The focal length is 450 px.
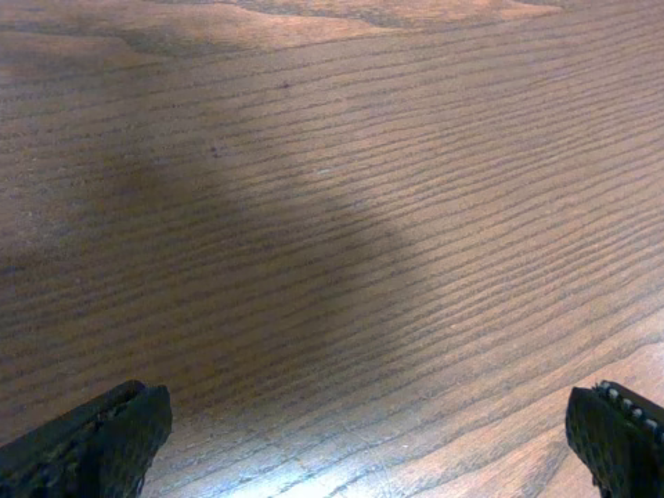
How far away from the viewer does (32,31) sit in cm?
15.1

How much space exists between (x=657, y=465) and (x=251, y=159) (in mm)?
140

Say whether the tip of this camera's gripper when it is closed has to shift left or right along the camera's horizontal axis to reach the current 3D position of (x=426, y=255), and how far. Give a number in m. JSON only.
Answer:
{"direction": "right", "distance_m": 0.029}

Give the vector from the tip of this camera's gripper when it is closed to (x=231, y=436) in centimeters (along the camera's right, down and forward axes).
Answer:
(-3.8, 2.3, 4.4)

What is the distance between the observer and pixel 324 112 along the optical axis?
0.173 m

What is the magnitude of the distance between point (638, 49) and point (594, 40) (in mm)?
35

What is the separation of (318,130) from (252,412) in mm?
102

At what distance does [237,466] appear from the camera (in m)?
0.138

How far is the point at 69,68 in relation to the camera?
0.151m

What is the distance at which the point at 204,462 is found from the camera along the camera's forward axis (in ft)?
0.445

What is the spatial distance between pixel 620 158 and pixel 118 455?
0.793 feet

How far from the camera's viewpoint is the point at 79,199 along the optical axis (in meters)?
0.143

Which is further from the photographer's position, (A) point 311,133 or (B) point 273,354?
(A) point 311,133

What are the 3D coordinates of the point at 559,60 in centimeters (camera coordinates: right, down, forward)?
(11.6, -9.6, 21.7)

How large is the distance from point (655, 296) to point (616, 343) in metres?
0.037

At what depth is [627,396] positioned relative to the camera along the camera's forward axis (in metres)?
0.079

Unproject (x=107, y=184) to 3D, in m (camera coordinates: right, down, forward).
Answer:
(-0.069, -0.020, 0.146)

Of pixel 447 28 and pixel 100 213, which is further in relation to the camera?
pixel 447 28

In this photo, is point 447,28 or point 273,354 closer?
point 273,354

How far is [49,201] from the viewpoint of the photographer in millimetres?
141

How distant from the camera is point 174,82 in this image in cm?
16.0

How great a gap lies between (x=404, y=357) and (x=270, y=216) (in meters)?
0.069

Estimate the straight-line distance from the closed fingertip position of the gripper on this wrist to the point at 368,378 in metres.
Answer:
0.061

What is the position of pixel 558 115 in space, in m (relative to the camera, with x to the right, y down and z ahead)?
(0.110, -0.065, 0.209)

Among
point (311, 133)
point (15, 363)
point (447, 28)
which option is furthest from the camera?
point (447, 28)

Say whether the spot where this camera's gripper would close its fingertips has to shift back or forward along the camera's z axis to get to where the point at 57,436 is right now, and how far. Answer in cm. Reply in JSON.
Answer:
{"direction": "back", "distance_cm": 2.3}

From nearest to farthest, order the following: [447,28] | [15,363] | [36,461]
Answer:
[36,461] → [15,363] → [447,28]
